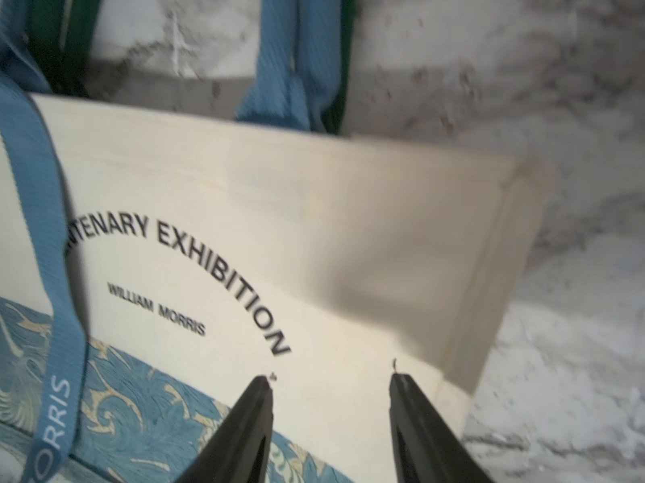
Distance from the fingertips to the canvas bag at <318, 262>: 4 cm.
